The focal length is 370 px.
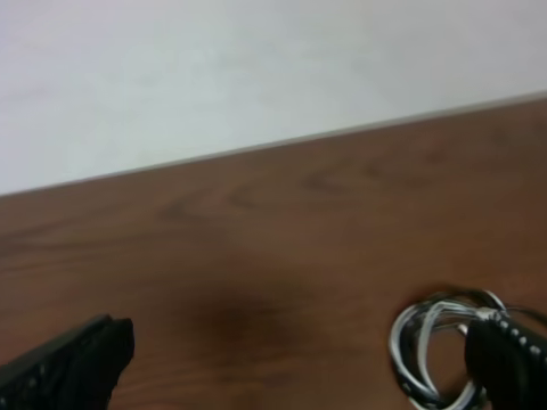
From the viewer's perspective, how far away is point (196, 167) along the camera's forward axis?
0.579 m

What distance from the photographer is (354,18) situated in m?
0.489

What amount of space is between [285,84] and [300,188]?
0.151 m

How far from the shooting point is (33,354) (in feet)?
0.236

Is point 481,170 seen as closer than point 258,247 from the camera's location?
No

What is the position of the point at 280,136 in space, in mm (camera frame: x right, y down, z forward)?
(13, -111, 596)

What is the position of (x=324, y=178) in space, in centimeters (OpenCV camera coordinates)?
(7.7, -4.0, 55.0)

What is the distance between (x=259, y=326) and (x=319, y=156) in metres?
0.292

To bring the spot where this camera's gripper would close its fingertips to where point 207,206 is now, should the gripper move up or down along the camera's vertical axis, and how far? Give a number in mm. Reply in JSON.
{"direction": "up", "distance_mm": 32}

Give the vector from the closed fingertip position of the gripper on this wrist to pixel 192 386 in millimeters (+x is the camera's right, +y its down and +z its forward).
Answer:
(-84, 140, 263)

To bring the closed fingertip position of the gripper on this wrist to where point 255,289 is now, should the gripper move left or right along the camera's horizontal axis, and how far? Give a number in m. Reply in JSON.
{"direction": "left", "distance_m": 0.026}

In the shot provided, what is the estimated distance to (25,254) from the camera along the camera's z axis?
48.1 cm

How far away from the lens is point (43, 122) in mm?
496

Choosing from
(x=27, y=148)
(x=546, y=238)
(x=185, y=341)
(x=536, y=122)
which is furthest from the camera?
(x=536, y=122)

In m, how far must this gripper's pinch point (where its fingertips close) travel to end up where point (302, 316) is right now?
0.319

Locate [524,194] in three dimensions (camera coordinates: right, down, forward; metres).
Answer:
(0.364, -0.016, 0.506)

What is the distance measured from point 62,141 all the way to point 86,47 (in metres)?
0.140

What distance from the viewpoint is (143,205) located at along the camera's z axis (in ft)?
1.740

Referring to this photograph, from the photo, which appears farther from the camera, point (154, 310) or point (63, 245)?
point (63, 245)

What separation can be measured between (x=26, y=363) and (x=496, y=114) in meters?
0.760

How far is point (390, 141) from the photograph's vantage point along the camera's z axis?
60.4cm

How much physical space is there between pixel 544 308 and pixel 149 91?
0.545 metres

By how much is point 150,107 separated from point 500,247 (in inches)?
19.44

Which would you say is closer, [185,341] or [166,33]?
[185,341]

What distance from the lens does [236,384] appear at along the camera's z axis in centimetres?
35.7

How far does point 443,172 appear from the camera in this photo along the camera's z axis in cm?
54.7

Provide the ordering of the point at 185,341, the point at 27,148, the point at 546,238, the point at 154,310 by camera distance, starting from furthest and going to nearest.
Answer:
the point at 27,148 → the point at 546,238 → the point at 154,310 → the point at 185,341
